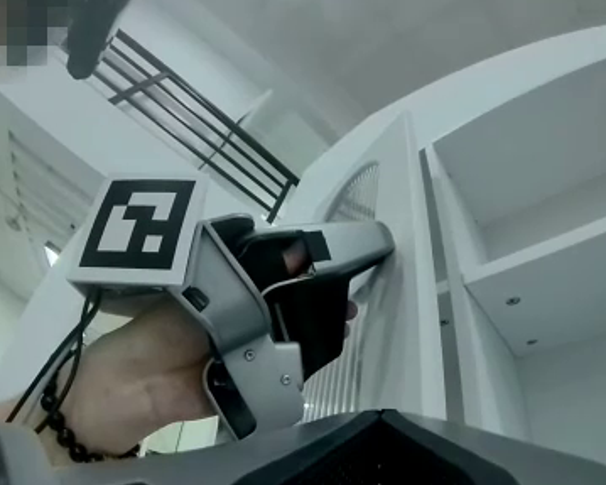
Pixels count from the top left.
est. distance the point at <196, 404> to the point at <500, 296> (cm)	26.5
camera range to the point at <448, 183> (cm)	36.7
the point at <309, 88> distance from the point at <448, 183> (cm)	398.5
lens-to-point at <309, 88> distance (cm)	369.1
